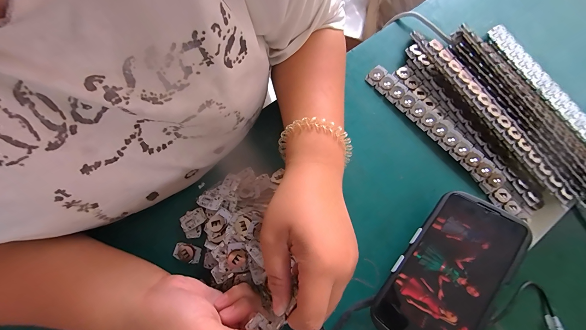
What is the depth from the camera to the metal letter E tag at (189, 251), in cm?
27.9
